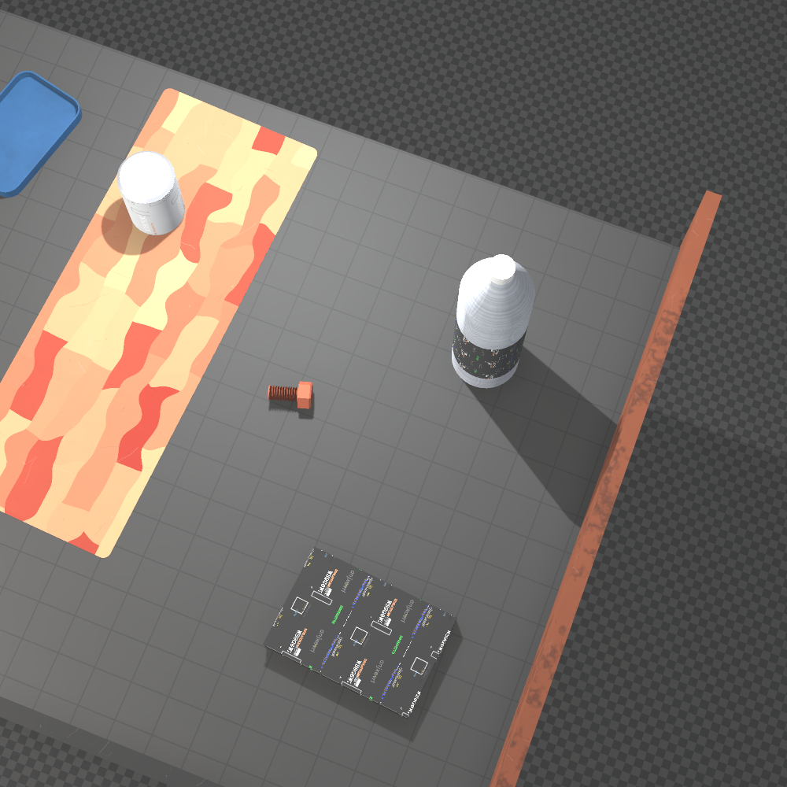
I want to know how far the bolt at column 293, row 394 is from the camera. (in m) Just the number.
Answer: 1.94
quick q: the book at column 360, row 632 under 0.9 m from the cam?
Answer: No.
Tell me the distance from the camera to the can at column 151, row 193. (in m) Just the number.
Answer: 1.93
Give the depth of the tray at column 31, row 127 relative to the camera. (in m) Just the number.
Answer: 2.07
